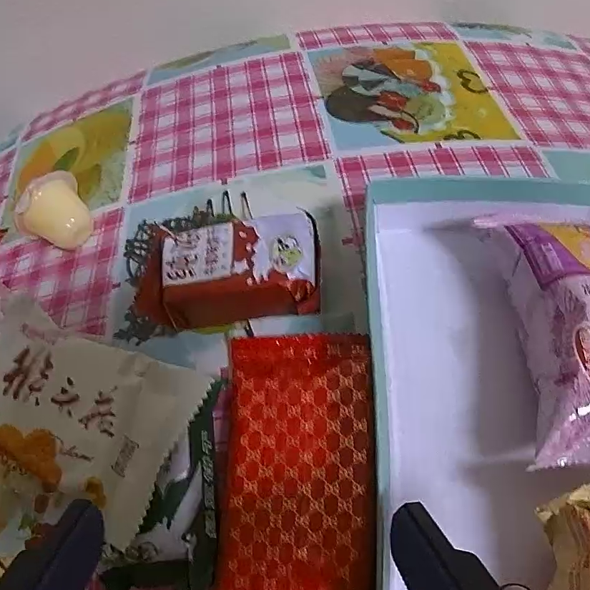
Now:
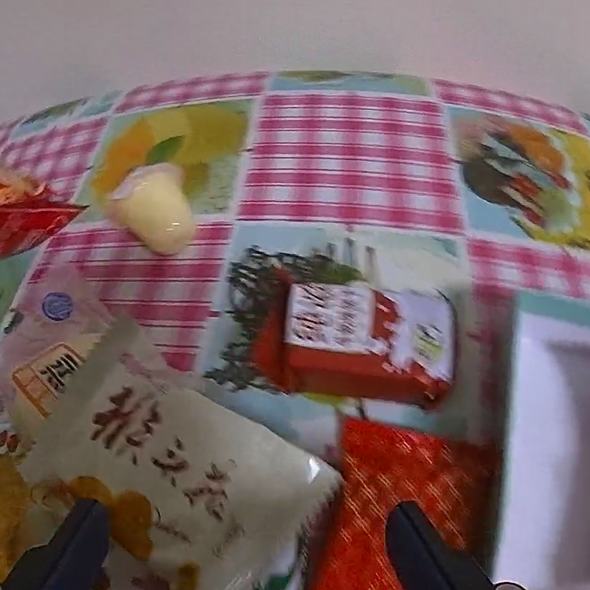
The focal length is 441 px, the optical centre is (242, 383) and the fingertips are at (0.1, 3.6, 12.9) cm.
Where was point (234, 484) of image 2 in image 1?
[118, 404]
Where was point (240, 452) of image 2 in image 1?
[121, 377]
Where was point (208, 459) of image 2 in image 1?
[95, 389]
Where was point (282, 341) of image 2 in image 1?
[161, 286]
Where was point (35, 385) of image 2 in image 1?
out of view
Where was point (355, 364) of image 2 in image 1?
[221, 287]
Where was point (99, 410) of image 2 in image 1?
[7, 371]
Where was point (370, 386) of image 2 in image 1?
[242, 304]
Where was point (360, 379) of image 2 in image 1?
[229, 299]
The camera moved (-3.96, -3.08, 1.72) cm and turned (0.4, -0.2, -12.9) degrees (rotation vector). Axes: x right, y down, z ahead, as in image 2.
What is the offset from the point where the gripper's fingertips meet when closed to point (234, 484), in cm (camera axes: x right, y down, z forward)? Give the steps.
Same point in image 1: (118, 404)
Lens distortion: small
Corrected for the turn = (118, 404) rotated by (-0.4, 0.2, 12.9) degrees = (118, 379)
Parallax in x = 118 - 234 = -116 px
Pixels from centre = 118 - 242 = -124 px
Depth = (focal length · move right - pixels from centre · move ahead) / parallax = (441 · (-3.96) - (-124) · 1.72) / (-116) = (-1746.36 - (-213.28)) / (-116) = -1533.08 / (-116) = 13.2 cm
Right of the camera = (x - centre x) · depth / focal length = (234 - 242) · 13.2 / 441 = -0.2 cm
Down from the camera = (y - centre y) · depth / focal length = (484 - 383) · 13.2 / 441 = 3.0 cm
Offset = (right, down, depth) - fingertips = (-0.2, 3.0, 13.2) - (0.1, 3.6, 12.9) = (-0.3, -0.6, 0.3) cm
Is that point where the fingertips would close? maybe
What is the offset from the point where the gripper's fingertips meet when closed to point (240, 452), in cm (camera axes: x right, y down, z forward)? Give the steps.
Same point in image 1: (121, 377)
Lens distortion: small
Corrected for the turn = (121, 377) rotated by (-0.4, 0.2, 12.9) degrees = (127, 353)
Parallax in x = 127 - 240 = -113 px
Pixels from centre = 127 - 242 = -115 px
Depth = (focal length · move right - pixels from centre · move ahead) / parallax = (441 · (-3.96) - (-115) · 1.72) / (-113) = (-1746.36 - (-197.8)) / (-113) = -1548.56 / (-113) = 13.7 cm
Right of the camera = (x - centre x) · depth / focal length = (240 - 242) · 13.7 / 441 = -0.1 cm
Down from the camera = (y - centre y) · depth / focal length = (452 - 383) · 13.7 / 441 = 2.1 cm
Offset = (right, down, depth) - fingertips = (-0.1, 2.1, 13.7) - (0.1, 3.6, 12.9) = (-0.2, -1.5, 0.8) cm
Is that point where the fingertips would close? maybe
